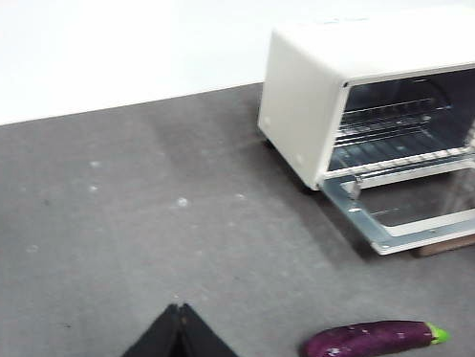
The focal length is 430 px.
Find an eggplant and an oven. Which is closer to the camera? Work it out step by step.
Eggplant: at (370, 343), depth ≈ 45.8 cm
Oven: at (305, 95), depth ≈ 62.2 cm
Depths: 45.8 < 62.2
Answer: eggplant
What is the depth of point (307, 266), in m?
0.579
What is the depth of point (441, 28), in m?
0.647
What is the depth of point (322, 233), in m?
0.625
